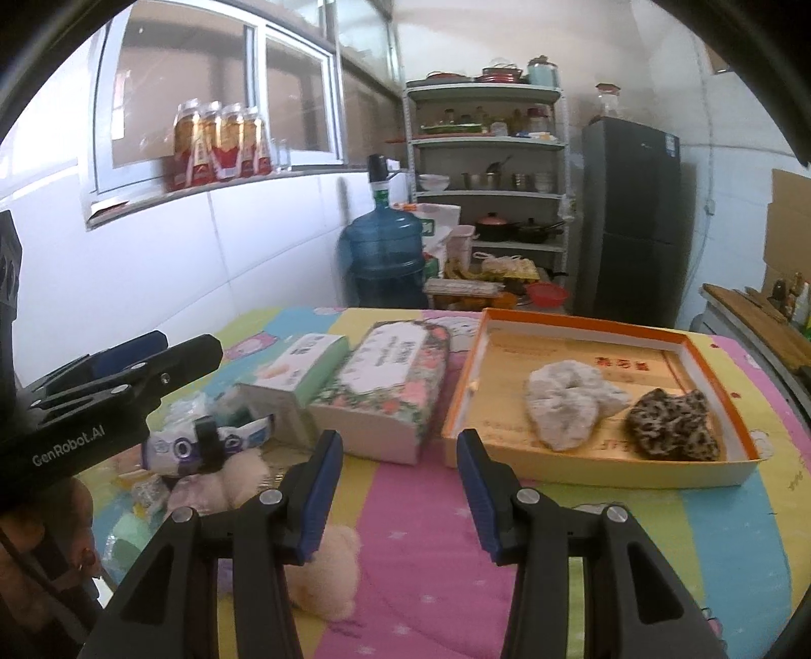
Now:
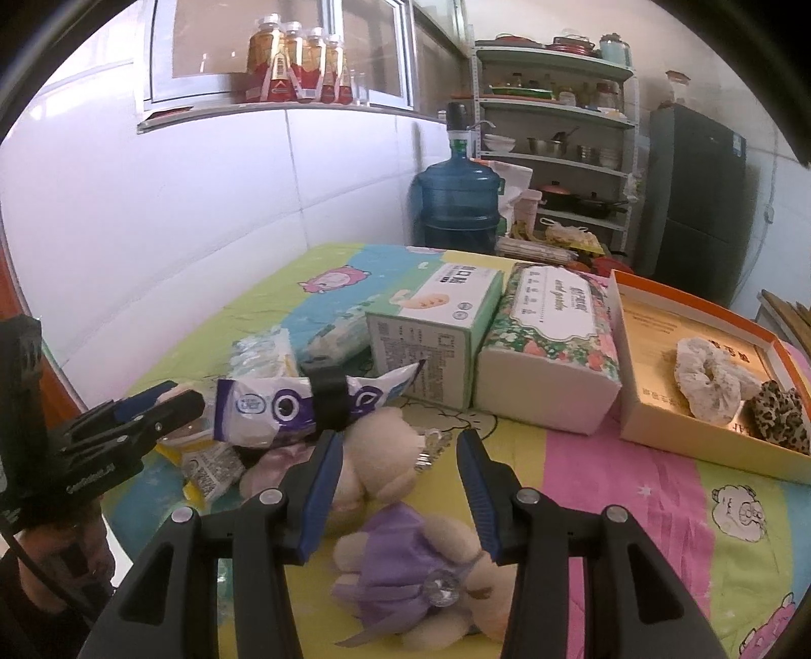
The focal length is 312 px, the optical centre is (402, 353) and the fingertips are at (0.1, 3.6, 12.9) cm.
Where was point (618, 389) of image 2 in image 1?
[413, 428]
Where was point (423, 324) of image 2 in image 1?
[267, 389]
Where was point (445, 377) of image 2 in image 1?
[293, 426]
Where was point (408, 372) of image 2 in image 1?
[260, 424]
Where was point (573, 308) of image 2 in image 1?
[392, 362]
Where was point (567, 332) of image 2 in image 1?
[375, 385]
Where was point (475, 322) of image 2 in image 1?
[299, 385]
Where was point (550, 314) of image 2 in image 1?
[367, 371]
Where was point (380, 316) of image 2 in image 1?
[244, 385]
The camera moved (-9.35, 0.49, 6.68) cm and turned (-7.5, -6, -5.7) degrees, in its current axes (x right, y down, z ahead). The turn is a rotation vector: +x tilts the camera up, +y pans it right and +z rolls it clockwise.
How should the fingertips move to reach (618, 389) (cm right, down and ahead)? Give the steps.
Match in image 1: (413, 428)
Lens distortion: too large to triangulate
Estimated depth ≈ 14.0 cm
Right of the camera ≈ 11.9 cm
Down from the camera ≈ 1.9 cm
From the fingertips = (right, down, depth) - fingertips = (11.9, 1.9, 14.0) - (0.1, 3.6, 12.9) = (11.8, -1.7, 1.1) cm
Would closing now pinch that exact spot? no
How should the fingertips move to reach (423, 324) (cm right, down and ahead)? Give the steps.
Match in image 1: (267, 389)
Lens distortion: too large to triangulate
Estimated depth ≈ 17.1 cm
Right of the camera = (x - centre x) * depth / focal length = (423 - 402) * 17.1 / 312 = 1.2 cm
Down from the camera = (y - centre y) * depth / focal length = (324 - 353) * 17.1 / 312 = -1.6 cm
From the fingertips = (right, down, depth) - fingertips = (1.2, -1.6, 17.1) - (0.1, 3.6, 12.9) = (1.1, -5.2, 4.2) cm
Would closing now pinch that exact spot? no
